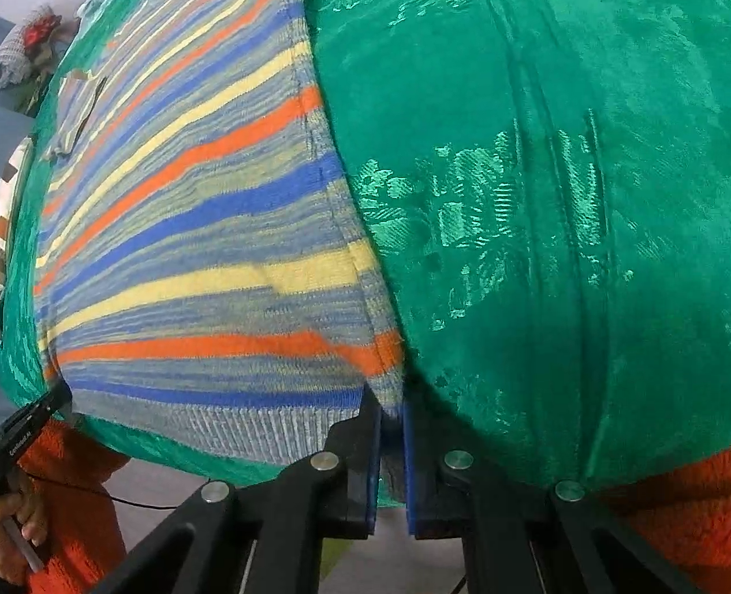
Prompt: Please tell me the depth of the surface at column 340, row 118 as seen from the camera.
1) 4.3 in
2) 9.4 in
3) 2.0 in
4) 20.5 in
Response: 1) 4.3 in

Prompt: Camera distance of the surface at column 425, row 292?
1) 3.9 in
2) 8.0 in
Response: 1) 3.9 in

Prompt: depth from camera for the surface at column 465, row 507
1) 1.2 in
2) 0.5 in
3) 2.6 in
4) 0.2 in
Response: 3) 2.6 in

